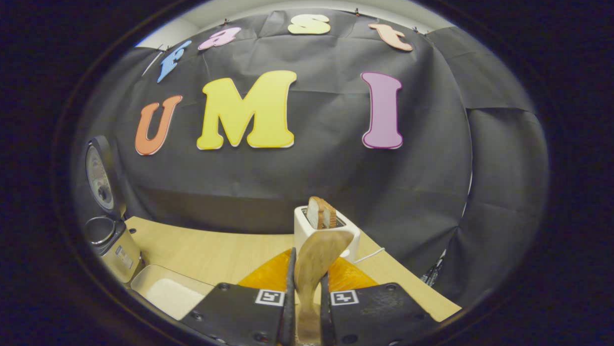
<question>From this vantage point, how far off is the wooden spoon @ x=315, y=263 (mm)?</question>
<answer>93 mm.</answer>
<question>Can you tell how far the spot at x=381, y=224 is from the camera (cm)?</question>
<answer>56.6 cm.</answer>
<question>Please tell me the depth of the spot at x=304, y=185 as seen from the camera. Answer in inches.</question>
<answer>20.1 in.</answer>
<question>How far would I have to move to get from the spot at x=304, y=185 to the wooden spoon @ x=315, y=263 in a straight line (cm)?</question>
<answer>41.8 cm.</answer>
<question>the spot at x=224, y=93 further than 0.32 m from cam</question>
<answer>Yes.</answer>
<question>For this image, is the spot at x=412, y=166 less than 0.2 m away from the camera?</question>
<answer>No.</answer>
